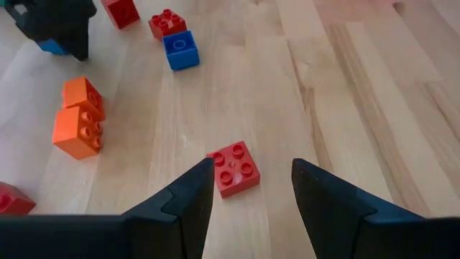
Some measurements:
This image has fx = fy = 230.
camera-to-small red block at (167,24) distance (cm): 26
the blue block at (181,50) camera distance (cm): 24
width of the blue block at (181,50) (cm): 3
